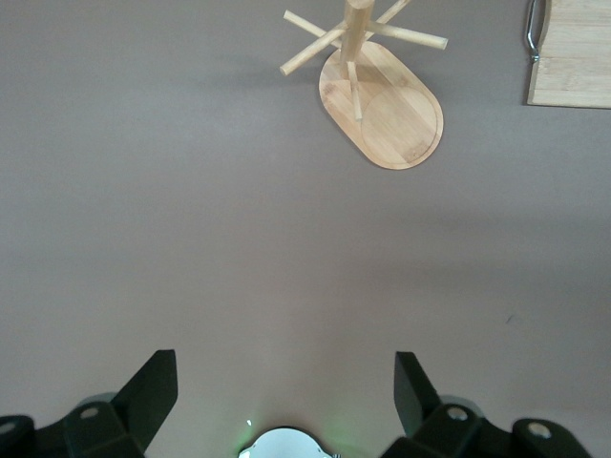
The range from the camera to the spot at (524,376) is 26.3 in.
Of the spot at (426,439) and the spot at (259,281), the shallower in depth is the spot at (426,439).
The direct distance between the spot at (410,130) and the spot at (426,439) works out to 21.8 in.
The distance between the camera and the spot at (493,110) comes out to 22.8 in.
